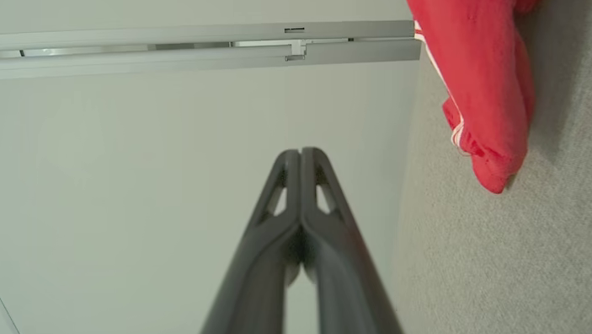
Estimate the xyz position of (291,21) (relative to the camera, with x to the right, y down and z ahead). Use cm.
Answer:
(-0.5, -20.3, 56.6)

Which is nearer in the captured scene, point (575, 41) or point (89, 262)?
point (575, 41)

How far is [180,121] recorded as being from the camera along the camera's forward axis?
0.637 metres

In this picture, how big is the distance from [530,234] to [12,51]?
0.674 meters

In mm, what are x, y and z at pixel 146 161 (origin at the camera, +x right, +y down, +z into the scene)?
(-241, -9, 672)

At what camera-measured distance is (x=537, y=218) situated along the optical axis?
0.211 metres

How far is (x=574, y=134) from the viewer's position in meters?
0.181

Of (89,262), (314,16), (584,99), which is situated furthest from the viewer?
(89,262)

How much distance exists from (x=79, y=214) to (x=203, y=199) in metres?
0.221

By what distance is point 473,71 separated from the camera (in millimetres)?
177

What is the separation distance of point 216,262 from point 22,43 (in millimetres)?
481

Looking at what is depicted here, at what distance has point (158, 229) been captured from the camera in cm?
74.2

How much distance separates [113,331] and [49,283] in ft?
0.538

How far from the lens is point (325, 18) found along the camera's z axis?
56.5cm

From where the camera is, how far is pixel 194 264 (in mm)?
784

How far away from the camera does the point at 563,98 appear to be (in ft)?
0.604

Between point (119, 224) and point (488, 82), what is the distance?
2.287 ft

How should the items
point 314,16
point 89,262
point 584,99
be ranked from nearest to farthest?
1. point 584,99
2. point 314,16
3. point 89,262

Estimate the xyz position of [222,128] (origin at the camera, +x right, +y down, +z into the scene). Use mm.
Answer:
(-114, -60, 644)

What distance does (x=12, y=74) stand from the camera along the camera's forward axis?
1.943 ft

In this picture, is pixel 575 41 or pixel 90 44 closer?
pixel 575 41

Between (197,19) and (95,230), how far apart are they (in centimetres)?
42.4
